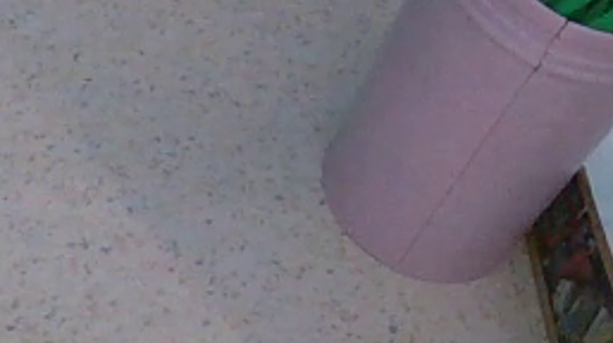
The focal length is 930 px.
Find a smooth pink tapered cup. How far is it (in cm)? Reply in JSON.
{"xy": [490, 96], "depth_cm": 35.0}
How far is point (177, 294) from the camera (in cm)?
40.0
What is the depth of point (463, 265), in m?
0.434
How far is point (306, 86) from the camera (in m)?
0.495
